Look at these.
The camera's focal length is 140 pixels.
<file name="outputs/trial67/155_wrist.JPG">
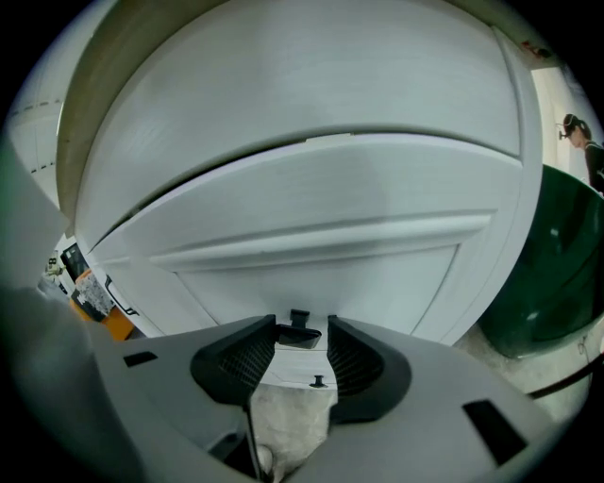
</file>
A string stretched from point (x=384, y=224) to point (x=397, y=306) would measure 8.2 cm.
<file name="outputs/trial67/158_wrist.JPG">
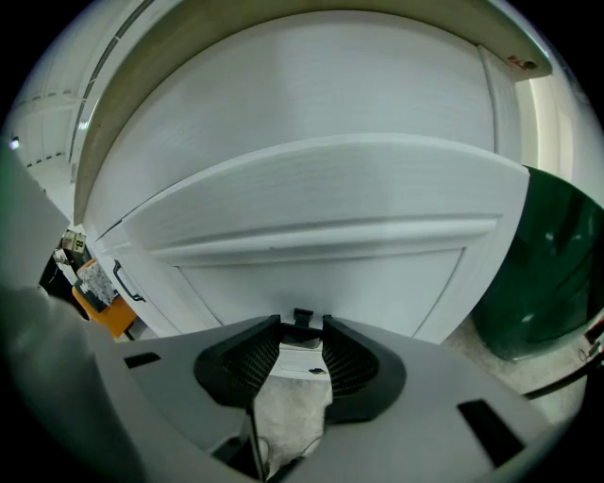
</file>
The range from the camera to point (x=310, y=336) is 9.8 cm.
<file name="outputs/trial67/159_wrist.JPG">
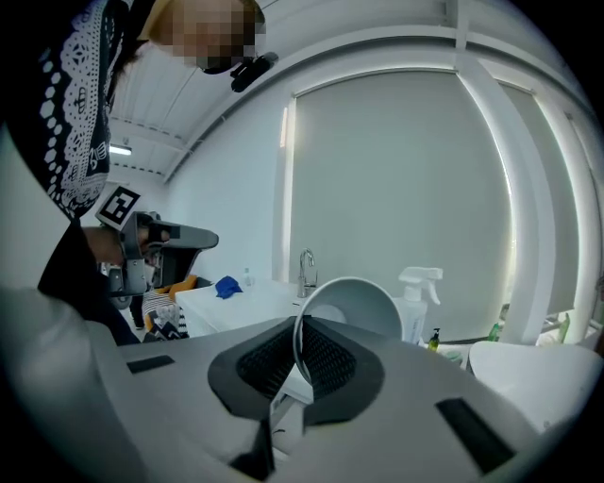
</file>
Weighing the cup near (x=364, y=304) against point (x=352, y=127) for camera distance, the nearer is the cup near (x=364, y=304).
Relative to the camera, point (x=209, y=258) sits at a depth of 133.0 cm.
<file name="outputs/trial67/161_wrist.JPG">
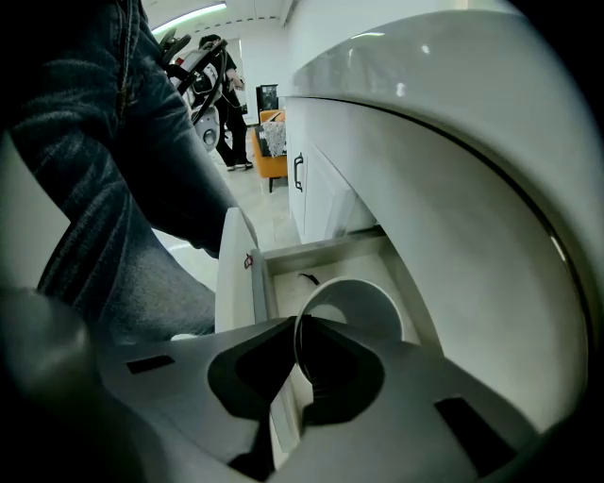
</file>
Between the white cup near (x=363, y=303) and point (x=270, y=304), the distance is 10.4 cm.
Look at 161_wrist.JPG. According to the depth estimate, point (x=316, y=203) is 33.9 cm from the camera.
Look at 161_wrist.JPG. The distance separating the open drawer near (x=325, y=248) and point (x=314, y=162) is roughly 20.9 cm.
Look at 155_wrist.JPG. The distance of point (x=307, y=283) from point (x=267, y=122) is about 8.0 cm.
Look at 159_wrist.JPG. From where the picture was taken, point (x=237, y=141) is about 116.9 cm away.
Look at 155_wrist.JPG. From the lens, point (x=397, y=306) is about 10.1 cm away.
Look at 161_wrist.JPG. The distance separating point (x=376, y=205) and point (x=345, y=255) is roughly 12.8 cm.
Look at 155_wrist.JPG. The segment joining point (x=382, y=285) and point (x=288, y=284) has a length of 5.8 cm.
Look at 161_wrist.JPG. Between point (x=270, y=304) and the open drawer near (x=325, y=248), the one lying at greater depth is the open drawer near (x=325, y=248).
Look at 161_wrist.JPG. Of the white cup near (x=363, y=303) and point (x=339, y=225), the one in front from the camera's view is the white cup near (x=363, y=303).
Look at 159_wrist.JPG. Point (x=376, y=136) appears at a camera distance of 72.5 cm.
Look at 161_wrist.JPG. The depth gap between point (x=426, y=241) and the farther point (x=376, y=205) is 5.1 cm.
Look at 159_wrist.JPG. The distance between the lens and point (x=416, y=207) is 64.7 cm.
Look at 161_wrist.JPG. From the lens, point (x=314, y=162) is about 29.1 cm away.
